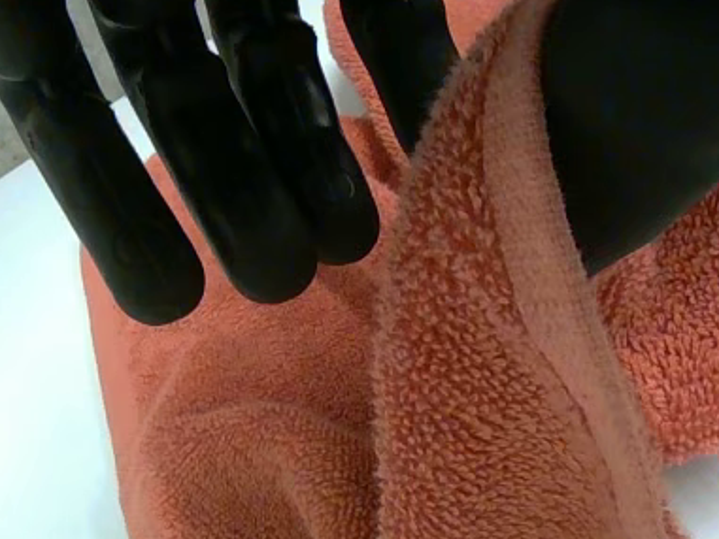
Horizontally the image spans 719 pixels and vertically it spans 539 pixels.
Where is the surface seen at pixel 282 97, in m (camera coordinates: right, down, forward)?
(-0.014, -0.032, 0.138)

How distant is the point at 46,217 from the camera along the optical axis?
47.6 centimetres

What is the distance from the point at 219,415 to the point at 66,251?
0.846 ft

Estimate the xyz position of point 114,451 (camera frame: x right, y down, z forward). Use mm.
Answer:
(-87, 65, 259)

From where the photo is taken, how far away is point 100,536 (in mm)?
251

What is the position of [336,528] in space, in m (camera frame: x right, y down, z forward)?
(-0.005, 0.061, 0.172)

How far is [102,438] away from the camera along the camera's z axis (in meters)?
0.29

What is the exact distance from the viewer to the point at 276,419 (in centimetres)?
20.6

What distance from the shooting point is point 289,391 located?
0.771ft

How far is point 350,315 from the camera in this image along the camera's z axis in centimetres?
25.6

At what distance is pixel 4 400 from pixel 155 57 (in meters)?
0.27

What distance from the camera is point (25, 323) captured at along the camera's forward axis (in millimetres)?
385

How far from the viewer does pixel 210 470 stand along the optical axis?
8.12 inches

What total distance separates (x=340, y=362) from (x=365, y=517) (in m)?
0.07

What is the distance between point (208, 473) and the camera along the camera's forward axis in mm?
206
